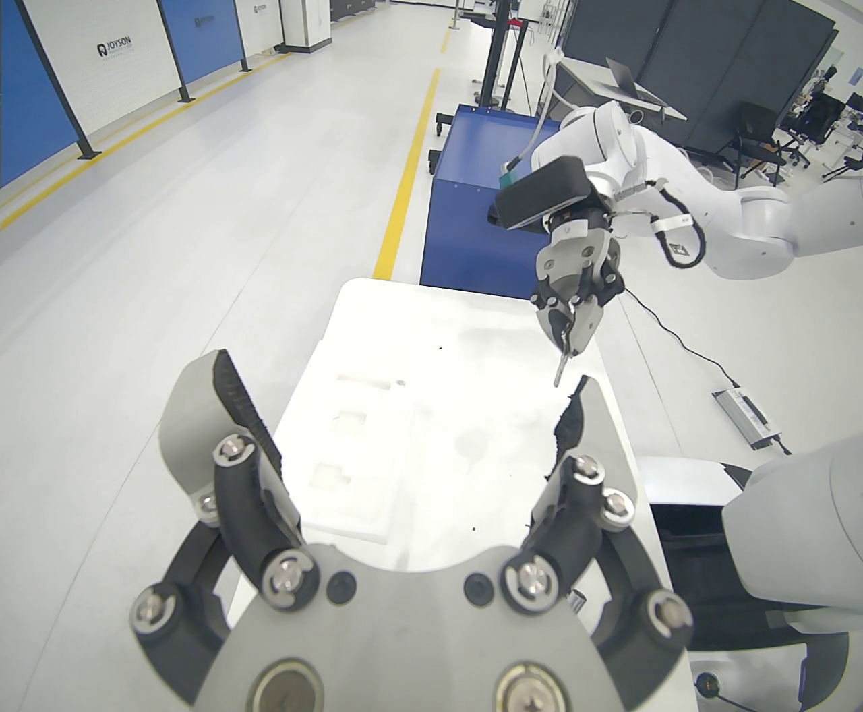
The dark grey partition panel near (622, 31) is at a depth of 2700 millimeters.
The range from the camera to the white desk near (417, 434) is 549 millimeters.
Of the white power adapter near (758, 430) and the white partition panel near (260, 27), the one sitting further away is the white partition panel.
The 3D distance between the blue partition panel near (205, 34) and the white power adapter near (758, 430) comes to 5693 millimeters.
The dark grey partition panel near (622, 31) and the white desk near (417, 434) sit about 4318 millimeters from each other.
